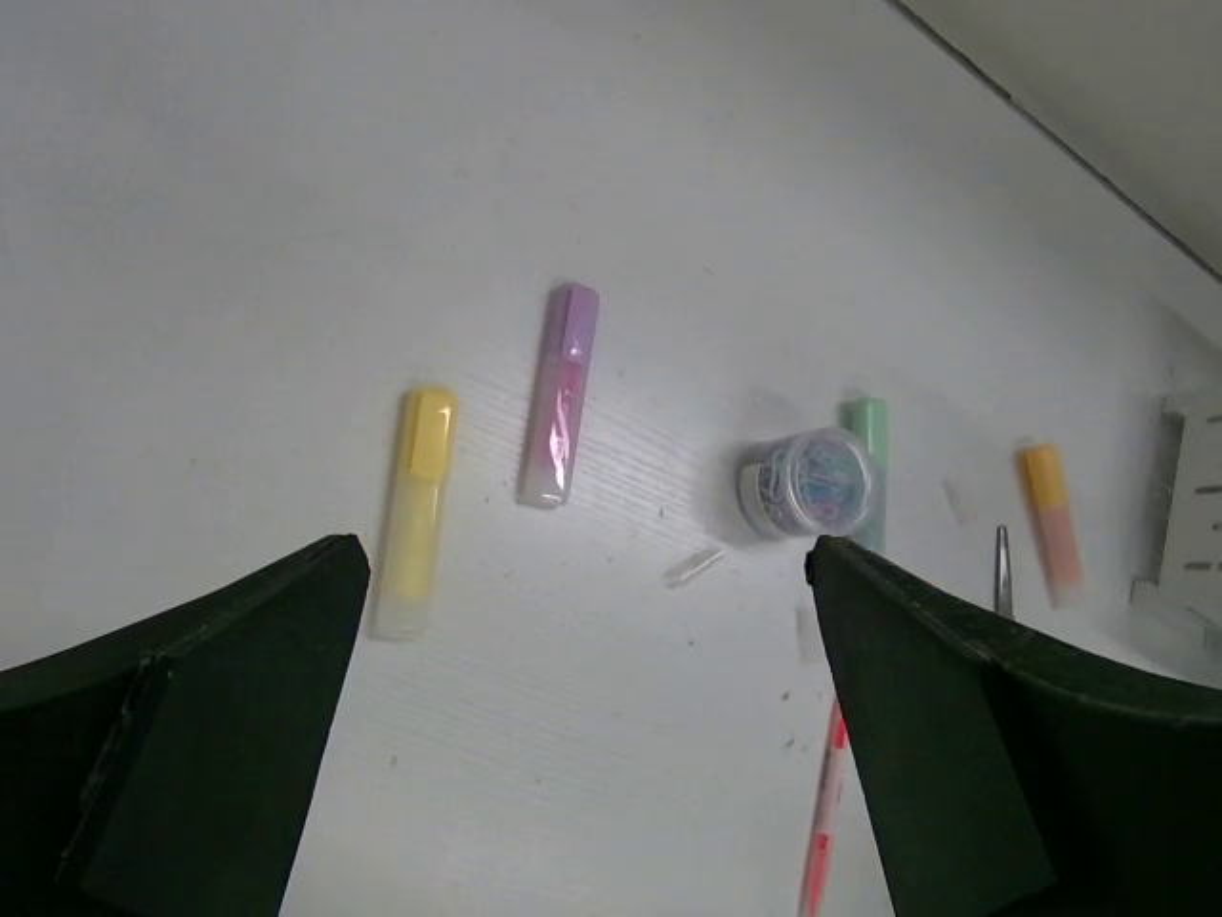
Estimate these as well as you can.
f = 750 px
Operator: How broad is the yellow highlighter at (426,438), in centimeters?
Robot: 2.2 centimeters
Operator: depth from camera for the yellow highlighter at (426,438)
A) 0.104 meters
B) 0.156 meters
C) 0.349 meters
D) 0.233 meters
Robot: C
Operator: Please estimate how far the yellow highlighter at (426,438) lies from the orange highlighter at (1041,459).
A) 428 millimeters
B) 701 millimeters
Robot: A
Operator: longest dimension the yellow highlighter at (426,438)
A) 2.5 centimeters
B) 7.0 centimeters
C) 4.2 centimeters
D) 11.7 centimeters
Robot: D
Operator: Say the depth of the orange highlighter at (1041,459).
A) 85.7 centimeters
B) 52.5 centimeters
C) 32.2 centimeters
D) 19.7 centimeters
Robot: B
